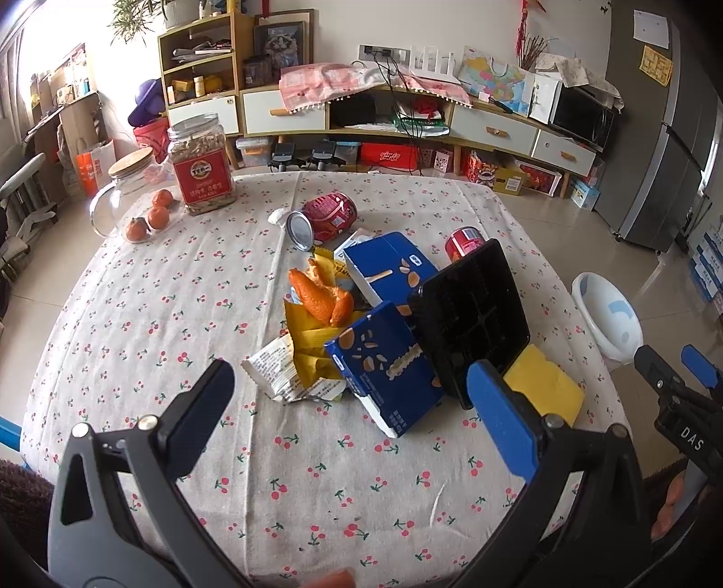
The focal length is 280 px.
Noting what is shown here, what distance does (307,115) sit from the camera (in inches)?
40.02

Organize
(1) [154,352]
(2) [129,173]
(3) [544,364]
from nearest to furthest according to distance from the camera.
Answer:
(3) [544,364] → (1) [154,352] → (2) [129,173]

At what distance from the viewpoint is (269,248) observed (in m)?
0.337

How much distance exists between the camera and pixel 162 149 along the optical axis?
1066 millimetres

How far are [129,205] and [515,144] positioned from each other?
148.1cm

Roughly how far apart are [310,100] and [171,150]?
85.6cm

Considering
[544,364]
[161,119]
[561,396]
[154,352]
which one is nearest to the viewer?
[561,396]

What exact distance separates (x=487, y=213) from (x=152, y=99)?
1.483 meters

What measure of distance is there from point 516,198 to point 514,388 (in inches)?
51.45

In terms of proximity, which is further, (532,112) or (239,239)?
(532,112)

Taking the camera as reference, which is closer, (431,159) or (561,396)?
(561,396)

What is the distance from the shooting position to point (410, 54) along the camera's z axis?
970 millimetres

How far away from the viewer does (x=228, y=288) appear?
293 mm

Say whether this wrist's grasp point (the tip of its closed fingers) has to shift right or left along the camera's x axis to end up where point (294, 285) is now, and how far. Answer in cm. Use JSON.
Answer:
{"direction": "left", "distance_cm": 4.5}

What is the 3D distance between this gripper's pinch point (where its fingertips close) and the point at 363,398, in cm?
7.7

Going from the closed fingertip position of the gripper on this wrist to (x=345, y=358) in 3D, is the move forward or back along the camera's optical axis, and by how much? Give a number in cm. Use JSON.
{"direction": "forward", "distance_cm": 5.3}

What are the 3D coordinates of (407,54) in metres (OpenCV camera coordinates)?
(0.275, -1.102, 0.970)

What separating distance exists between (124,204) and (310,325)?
358 mm

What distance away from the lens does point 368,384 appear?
0.184 meters

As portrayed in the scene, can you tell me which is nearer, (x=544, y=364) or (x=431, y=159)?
(x=544, y=364)

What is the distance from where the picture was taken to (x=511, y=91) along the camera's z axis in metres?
0.996

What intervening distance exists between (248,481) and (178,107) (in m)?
1.400

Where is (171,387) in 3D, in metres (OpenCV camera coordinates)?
(-0.166, 0.096, 0.208)

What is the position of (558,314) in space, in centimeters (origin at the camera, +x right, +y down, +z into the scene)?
(27.6, 3.9, 29.1)

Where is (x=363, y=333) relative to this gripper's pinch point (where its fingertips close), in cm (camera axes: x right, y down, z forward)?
(1.0, -0.1, 6.4)

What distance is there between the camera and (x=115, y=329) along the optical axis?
24.2 centimetres

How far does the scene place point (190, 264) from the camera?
0.317 metres
